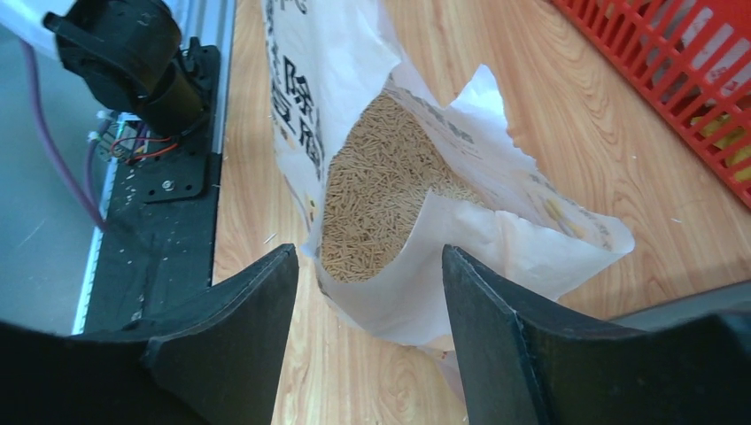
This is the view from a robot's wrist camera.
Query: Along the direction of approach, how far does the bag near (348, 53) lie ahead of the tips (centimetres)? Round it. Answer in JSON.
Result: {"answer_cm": 1}
